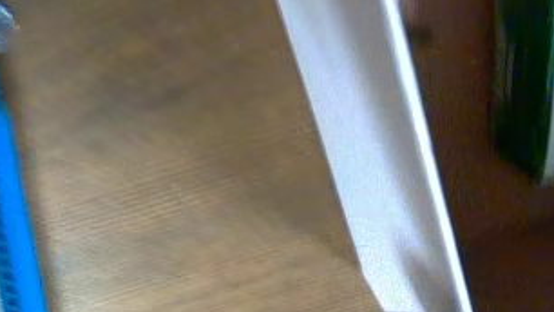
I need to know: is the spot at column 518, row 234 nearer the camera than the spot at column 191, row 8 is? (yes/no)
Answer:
no
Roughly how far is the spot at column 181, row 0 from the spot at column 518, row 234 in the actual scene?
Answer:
I get 122 mm.
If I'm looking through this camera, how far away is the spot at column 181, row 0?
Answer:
Around 155 mm.
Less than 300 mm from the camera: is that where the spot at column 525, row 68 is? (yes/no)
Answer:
yes
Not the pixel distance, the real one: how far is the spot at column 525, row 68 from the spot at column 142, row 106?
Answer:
~100 mm
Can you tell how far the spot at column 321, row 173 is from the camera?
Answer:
Approximately 178 mm.
